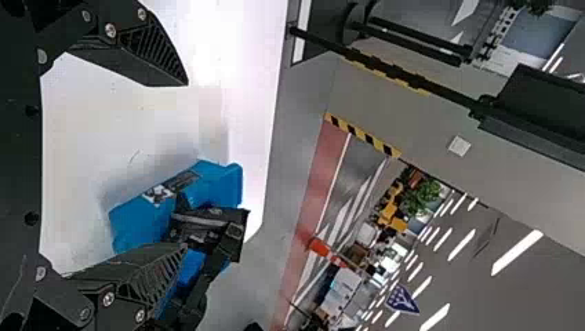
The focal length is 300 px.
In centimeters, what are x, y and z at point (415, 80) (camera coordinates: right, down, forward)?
(61.9, -42.2, 149.5)

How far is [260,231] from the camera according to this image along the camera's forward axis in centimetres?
311.6

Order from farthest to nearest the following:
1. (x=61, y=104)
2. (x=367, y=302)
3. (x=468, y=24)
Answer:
(x=367, y=302)
(x=468, y=24)
(x=61, y=104)

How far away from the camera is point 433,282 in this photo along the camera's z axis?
22.009 ft

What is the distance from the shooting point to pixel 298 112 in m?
2.461

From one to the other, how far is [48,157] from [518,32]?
557.84 inches

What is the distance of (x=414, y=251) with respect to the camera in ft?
32.324

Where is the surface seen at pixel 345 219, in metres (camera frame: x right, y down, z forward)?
(1.248, 1.318, 7.067)

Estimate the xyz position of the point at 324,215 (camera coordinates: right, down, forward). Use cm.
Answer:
(54.9, 88.3, 512.1)

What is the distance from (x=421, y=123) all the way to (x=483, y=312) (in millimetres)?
3386

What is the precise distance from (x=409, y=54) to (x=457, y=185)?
1.162 metres

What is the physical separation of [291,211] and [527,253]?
3.309 meters

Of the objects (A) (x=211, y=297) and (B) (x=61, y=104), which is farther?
(A) (x=211, y=297)

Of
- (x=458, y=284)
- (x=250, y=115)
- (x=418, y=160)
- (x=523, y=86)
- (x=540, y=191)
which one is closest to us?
(x=250, y=115)

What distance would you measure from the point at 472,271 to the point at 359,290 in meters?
4.357

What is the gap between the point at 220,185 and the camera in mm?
573

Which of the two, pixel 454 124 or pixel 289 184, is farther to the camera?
pixel 289 184

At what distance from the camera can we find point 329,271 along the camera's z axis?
27.525ft

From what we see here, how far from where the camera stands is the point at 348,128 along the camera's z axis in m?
2.811

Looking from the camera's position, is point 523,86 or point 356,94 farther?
point 356,94

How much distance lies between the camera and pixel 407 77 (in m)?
1.516

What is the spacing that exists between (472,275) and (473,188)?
12.444ft

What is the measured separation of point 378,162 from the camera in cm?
667.1
